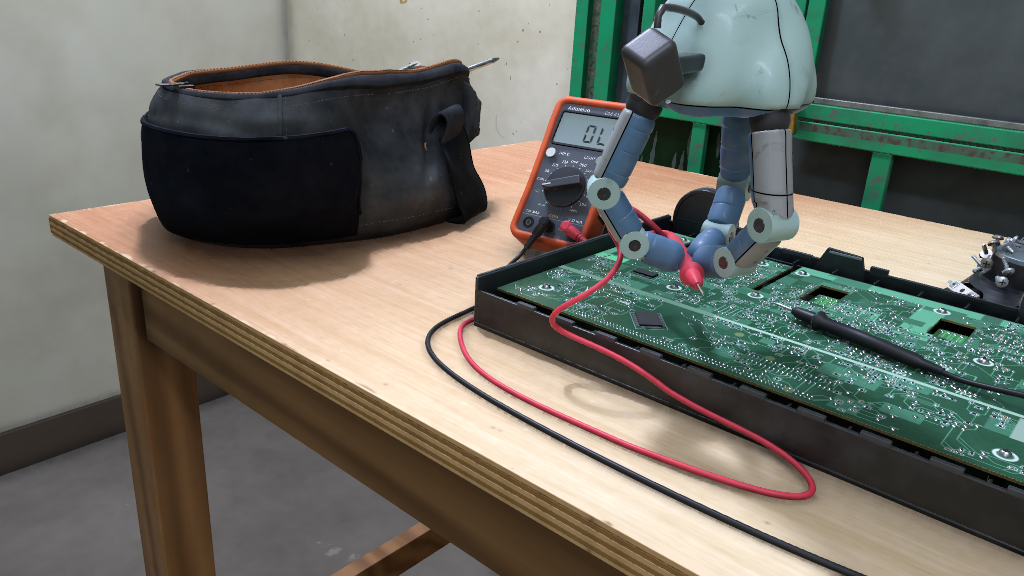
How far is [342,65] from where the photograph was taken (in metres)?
1.705

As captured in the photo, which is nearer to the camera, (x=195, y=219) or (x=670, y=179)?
(x=195, y=219)

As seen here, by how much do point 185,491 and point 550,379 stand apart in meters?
0.527

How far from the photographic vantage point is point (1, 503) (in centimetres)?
151.1

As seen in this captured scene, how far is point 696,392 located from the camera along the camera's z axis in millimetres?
429

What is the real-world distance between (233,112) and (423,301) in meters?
0.213

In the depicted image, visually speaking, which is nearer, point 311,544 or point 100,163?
point 311,544

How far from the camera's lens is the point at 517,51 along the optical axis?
137.6 cm

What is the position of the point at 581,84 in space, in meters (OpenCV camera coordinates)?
(0.110, -0.322, 1.242)

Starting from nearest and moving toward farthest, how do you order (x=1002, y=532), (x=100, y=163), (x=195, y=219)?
(x=1002, y=532)
(x=195, y=219)
(x=100, y=163)

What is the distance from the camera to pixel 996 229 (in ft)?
3.108

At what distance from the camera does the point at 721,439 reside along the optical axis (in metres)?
0.415

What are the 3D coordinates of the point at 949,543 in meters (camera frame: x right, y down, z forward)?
(0.192, 0.112, 0.343)

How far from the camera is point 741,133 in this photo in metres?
0.439

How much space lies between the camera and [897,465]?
364 mm

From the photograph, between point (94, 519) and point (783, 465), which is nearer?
point (783, 465)

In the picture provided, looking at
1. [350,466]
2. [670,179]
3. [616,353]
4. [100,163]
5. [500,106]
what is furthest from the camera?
[100,163]

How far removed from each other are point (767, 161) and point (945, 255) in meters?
0.486

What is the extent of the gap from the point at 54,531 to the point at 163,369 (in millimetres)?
928

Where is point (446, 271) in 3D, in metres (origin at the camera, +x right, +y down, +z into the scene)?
(-0.053, -0.013, 0.637)

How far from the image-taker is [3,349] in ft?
5.051

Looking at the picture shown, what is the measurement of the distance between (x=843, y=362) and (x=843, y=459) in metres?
0.085

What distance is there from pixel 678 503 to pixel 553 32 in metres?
1.092
